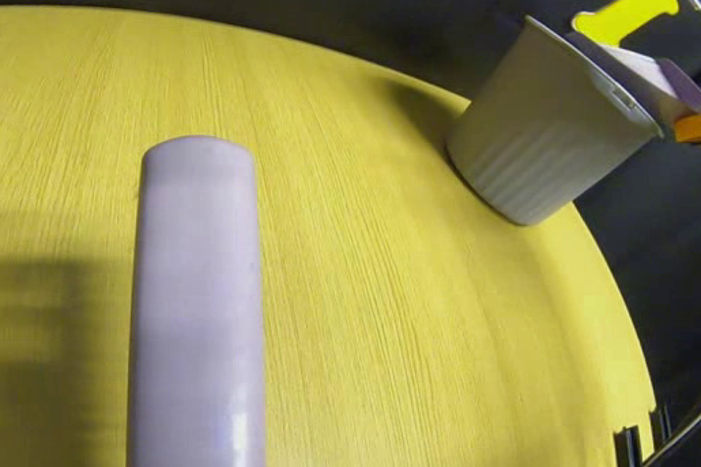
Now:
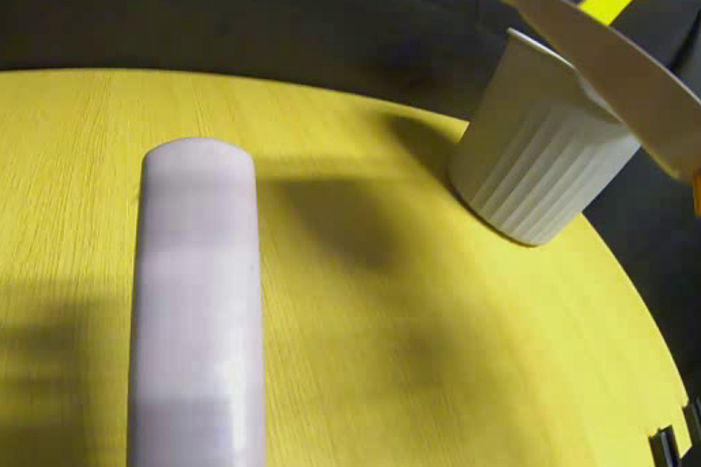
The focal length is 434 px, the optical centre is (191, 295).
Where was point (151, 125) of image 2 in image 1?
[156, 64]
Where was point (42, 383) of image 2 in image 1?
[15, 308]
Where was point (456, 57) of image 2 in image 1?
[470, 37]
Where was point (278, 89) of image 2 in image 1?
[289, 48]
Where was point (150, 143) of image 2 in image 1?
[153, 84]
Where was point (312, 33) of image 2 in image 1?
out of view
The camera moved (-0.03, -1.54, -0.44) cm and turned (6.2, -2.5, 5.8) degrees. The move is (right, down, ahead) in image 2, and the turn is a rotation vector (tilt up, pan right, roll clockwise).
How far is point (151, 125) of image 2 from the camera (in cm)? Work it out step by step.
Same point in image 1: (156, 64)
Lens distortion: too large to triangulate
Depth ≈ 42.4 cm
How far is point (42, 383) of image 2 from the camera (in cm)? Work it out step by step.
Same point in image 1: (15, 308)
Lens distortion: too large to triangulate
Depth ≈ 24.5 cm
